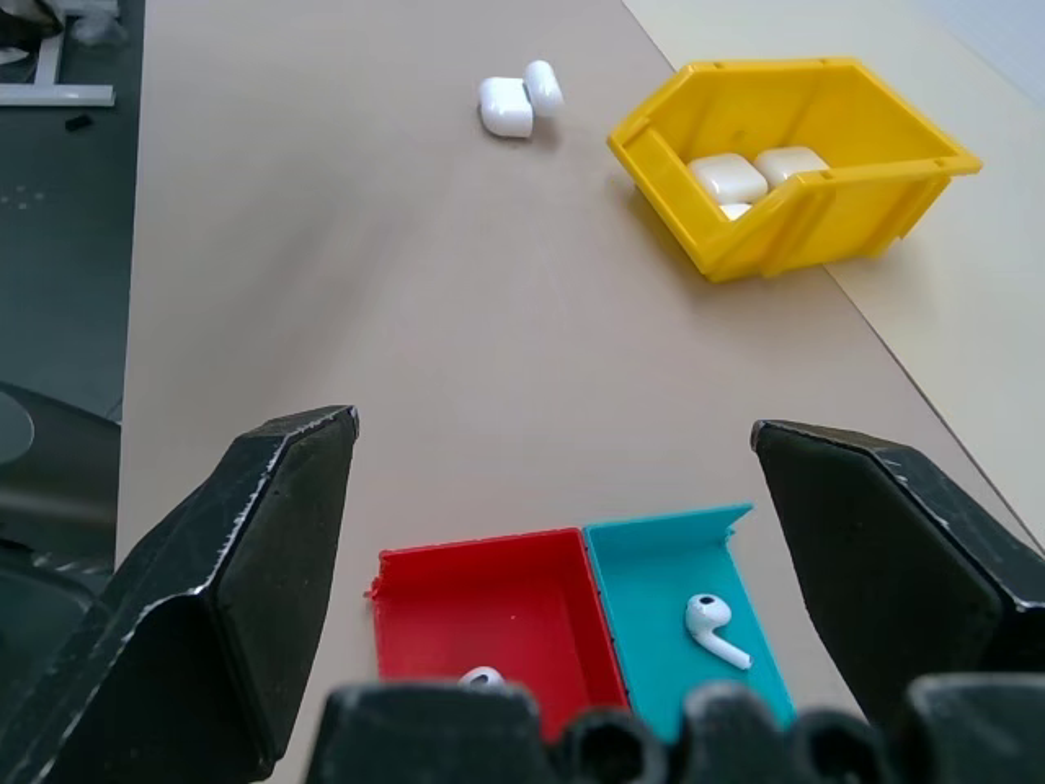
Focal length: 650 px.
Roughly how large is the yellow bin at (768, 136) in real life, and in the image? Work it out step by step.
Physical size ≈ 16.0 cm
Opposite edges: (703, 62), (874, 255)
Apparent size = sqrt((874 - 703)^2 + (255 - 62)^2) = 258 px
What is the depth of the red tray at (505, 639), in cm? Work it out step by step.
Physical size ≈ 7.8 cm
Opposite edges: (377, 655), (607, 627)
Apparent size = sqrt((607 - 377)^2 + (655 - 627)^2) = 232 px
Depth = focal length * physical size / apparent size = 650 * 7.8 / 232 = 21.9 cm
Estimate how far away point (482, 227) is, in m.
0.369
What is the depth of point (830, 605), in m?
0.081
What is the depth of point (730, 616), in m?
0.241
